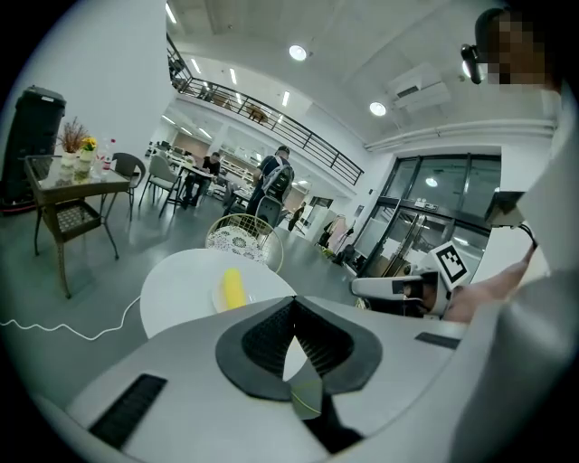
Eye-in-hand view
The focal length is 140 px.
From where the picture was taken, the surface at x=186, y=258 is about 0.38 m away.
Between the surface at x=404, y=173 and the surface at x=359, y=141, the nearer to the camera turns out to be the surface at x=404, y=173.
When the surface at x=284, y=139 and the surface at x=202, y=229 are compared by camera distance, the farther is the surface at x=284, y=139.
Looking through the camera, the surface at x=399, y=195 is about 3.85 m away.
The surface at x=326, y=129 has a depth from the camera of 4.31 m.
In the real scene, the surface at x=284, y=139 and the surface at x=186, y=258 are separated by 4.90 m, point to point.
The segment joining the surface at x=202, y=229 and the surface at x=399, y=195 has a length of 5.55 m.
